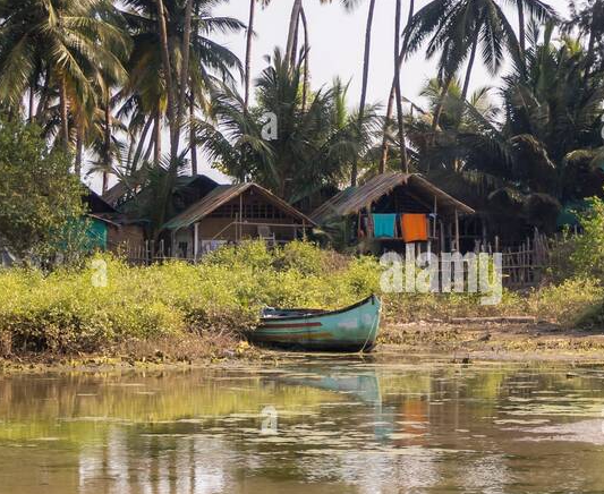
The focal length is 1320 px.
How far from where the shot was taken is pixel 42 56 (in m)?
42.6

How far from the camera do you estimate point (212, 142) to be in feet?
167

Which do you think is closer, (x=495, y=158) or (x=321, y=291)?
(x=321, y=291)

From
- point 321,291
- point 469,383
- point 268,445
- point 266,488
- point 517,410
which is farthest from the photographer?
point 321,291

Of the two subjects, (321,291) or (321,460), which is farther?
(321,291)

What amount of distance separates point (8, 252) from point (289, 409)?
23273mm

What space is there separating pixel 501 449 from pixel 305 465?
8.75 ft

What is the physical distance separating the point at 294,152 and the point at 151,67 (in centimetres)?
713

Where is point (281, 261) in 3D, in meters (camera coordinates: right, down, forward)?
(-0.58, 0.43, 39.26)

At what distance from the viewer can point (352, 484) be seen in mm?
13792

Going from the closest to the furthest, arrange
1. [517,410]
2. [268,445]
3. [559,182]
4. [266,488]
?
[266,488]
[268,445]
[517,410]
[559,182]

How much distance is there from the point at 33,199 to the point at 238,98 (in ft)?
43.5

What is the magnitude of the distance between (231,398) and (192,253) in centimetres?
2357

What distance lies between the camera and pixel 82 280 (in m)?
32.1

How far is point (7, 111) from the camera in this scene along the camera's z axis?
44.3 metres

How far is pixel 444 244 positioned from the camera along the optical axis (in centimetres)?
4810

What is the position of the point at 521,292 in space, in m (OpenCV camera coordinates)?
(7.28, 1.51, 43.37)

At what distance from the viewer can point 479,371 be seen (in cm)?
2853

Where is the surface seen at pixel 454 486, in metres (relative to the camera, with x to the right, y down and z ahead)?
(1.58, 2.48, 13.51)

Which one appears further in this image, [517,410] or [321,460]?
[517,410]

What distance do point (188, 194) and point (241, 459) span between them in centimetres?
3598

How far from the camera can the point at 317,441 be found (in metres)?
17.2

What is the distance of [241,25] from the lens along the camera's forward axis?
188 feet
